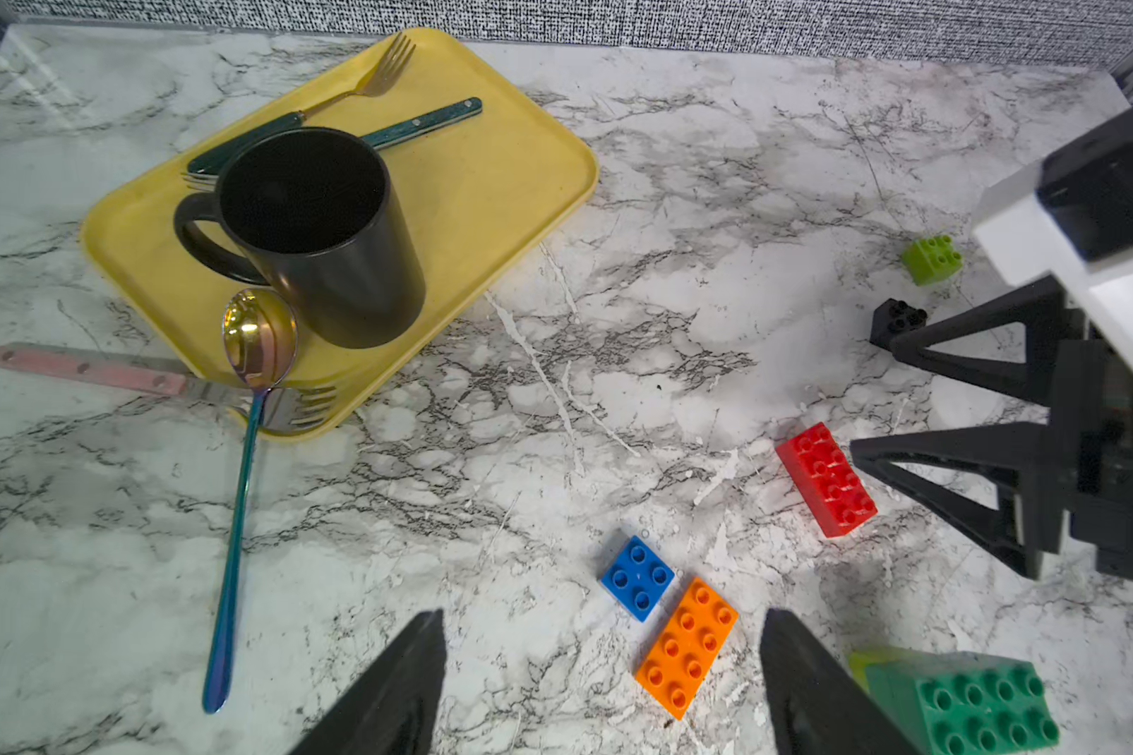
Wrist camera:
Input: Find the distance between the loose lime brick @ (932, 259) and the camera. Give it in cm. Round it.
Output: 39 centimeters
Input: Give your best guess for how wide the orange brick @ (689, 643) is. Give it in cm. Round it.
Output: 3 centimeters
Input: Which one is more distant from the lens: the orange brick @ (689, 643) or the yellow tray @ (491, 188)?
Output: The yellow tray
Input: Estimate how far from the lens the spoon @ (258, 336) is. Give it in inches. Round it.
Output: 11 inches
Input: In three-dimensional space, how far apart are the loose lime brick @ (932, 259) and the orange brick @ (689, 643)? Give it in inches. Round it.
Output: 13 inches
